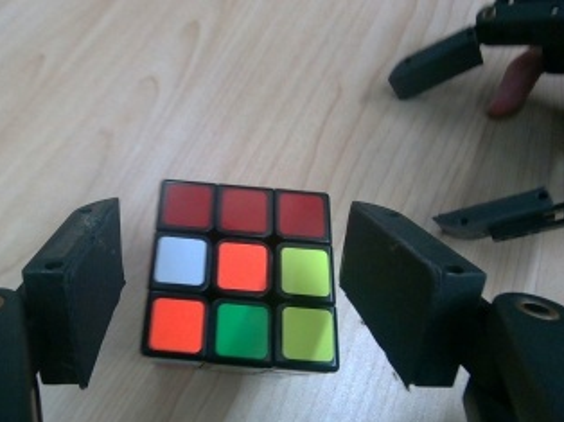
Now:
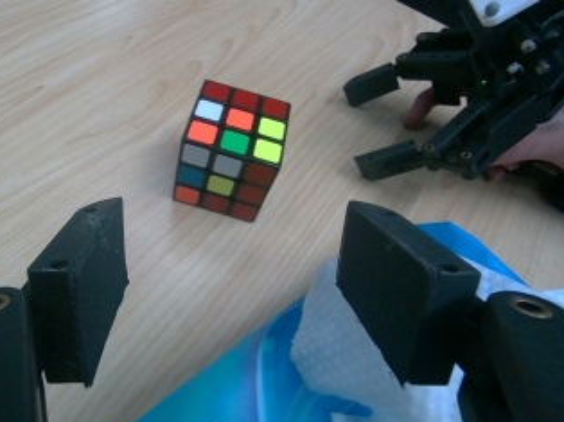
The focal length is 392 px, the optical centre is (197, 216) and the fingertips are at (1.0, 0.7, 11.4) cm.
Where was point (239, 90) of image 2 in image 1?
[229, 187]
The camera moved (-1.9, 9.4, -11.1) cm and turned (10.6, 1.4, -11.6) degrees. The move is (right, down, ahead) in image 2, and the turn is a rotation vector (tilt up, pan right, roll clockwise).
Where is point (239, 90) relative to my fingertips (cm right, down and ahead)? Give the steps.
Same point in image 1: (229, 187)
Lens distortion: small
With the camera's turn undone = (229, 187) rotated by (-10.6, -1.4, 11.6) degrees = (217, 265)
Parallax in y = 265 − 90 = 175 px
Pixels from centre = 265 − 216 = 49 px
Depth = (focal length × move down − pixels from centre × move ahead) / parallax = (392 × 9.4 − 49 × (-11.1)) / 175 = (3684.8 − (-543.9)) / 175 = 4228.7 / 175 = 24.2 cm
Right of the camera = (x − centre x) × depth / focal length = (239 − 197) × 24.2 / 392 = 2.6 cm
Down from the camera = (y − centre y) × depth / focal length = (90 − 216) × 24.2 / 392 = -7.8 cm
From the fingertips = (right, down, depth) − fingertips = (2.6, -7.8, 24.2) − (1.0, 0.7, 11.4) = (1.6, -8.5, 12.8) cm
Between the fingers? no
